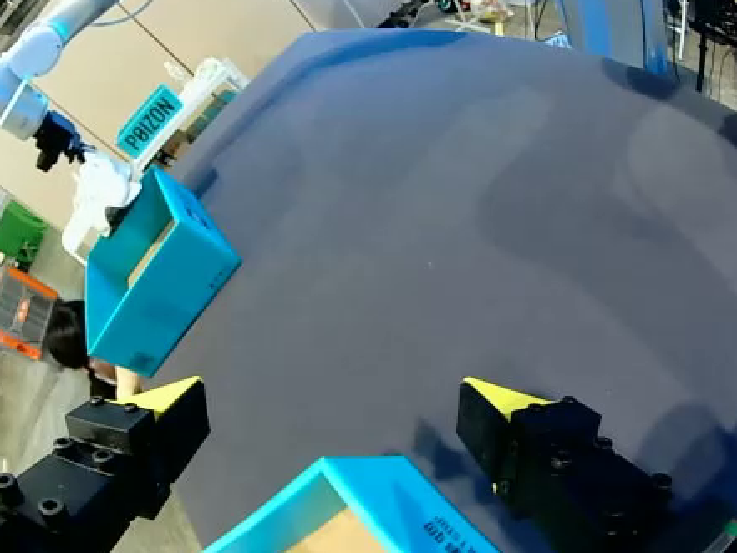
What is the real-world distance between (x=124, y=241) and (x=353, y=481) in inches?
32.36

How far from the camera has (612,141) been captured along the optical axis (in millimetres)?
354

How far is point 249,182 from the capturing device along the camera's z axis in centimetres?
68.6

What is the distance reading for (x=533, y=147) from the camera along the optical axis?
40.9cm

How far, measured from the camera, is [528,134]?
42.0 cm

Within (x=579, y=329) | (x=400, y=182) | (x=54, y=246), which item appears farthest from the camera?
(x=54, y=246)

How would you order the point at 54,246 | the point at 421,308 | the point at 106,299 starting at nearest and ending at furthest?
the point at 421,308 → the point at 106,299 → the point at 54,246

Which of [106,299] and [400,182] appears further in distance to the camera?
[106,299]

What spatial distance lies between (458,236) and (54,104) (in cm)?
262.8

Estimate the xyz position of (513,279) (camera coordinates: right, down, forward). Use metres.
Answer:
(0.156, 0.005, 0.357)

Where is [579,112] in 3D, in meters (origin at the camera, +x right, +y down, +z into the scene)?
(0.303, -0.220, 0.393)

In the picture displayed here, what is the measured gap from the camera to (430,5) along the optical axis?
223.9 cm

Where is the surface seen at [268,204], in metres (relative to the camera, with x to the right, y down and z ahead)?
(-0.182, -0.130, 0.617)

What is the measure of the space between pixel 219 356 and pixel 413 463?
1.111 ft

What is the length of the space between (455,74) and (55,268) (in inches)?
227.81

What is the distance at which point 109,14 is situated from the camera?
1229 millimetres

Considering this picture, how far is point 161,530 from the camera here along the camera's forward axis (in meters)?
1.297

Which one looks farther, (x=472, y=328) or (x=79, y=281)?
(x=79, y=281)

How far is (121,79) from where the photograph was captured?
1588 mm

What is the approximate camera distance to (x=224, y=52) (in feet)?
5.889

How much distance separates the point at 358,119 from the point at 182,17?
6.256 ft

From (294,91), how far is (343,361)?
707 mm

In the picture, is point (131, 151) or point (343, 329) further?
point (131, 151)
